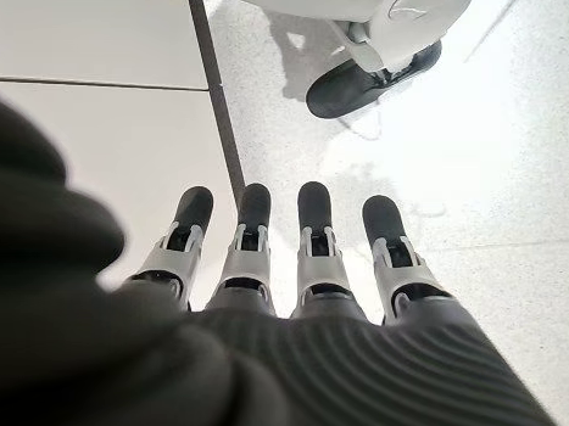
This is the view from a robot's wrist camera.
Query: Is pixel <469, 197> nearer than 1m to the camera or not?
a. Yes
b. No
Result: a
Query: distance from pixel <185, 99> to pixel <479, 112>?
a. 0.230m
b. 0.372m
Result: b
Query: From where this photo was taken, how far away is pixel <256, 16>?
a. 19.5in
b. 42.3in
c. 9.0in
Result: a
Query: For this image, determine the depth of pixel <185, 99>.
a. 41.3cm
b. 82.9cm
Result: a
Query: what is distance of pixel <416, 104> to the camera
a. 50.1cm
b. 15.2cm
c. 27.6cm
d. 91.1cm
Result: a
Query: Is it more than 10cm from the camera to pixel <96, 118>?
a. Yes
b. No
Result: a
